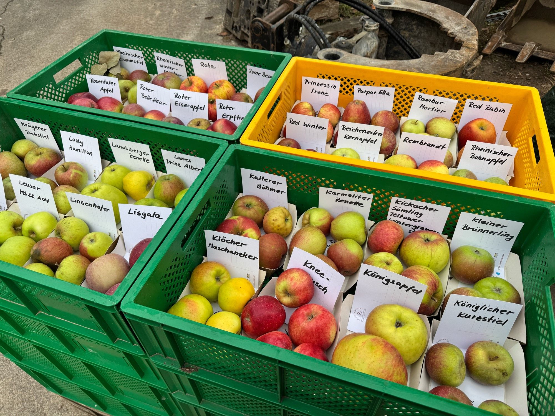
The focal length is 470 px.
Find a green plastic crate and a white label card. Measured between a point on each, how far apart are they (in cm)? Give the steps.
Green plastic crate: pixel (148, 45), depth ≈ 113.8 cm
White label card: pixel (475, 321), depth ≈ 63.2 cm
Offset in the image plane ≈ 79.3 cm
Depth offset = 113.8 - 63.2 = 50.6 cm
Straight-line distance = sqrt(offset in the image plane^2 + depth offset^2) = sqrt(79.3^2 + 50.6^2) = 94.1 cm
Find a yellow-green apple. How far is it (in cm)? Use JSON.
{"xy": [370, 357], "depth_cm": 57.7}
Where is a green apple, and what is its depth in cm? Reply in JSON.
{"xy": [38, 225], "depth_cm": 79.1}
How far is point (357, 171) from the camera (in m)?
0.734
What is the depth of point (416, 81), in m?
0.947
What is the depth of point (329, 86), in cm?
98.9
